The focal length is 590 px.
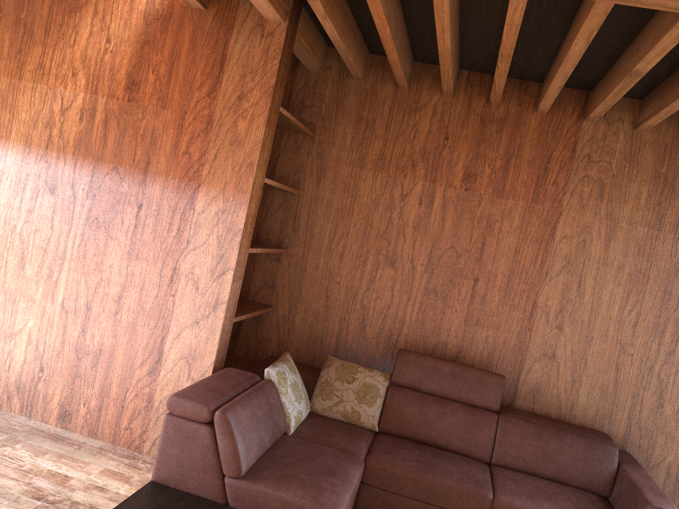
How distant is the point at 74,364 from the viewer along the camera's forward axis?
10.2ft

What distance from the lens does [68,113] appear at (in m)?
3.11

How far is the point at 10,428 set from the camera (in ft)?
9.85

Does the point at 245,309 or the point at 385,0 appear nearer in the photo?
the point at 385,0

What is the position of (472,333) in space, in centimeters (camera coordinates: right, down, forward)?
(75, 45, 356)

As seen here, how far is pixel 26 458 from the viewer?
274 cm

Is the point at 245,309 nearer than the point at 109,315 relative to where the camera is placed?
No

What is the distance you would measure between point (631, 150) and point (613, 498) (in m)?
1.91

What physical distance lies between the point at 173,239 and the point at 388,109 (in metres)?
1.55

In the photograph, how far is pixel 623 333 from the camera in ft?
11.2

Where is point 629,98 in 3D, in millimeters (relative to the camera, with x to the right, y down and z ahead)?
(1615, -919, 3385)

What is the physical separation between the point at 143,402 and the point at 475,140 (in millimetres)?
2387

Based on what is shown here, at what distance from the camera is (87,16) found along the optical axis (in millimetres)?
3084

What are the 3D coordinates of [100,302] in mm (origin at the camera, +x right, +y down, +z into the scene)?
(-1304, 234, 3082)

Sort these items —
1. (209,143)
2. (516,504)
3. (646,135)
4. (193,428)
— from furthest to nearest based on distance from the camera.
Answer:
1. (646,135)
2. (209,143)
3. (516,504)
4. (193,428)

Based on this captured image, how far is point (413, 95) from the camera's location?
11.9ft

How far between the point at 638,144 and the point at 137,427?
318 centimetres

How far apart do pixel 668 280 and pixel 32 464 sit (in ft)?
11.3

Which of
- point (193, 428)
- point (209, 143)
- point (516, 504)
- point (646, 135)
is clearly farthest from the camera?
point (646, 135)

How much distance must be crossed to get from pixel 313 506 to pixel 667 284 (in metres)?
2.37

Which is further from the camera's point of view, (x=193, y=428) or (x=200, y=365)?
(x=200, y=365)

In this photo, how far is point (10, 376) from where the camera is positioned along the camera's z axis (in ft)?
10.4

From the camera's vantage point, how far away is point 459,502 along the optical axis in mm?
2789
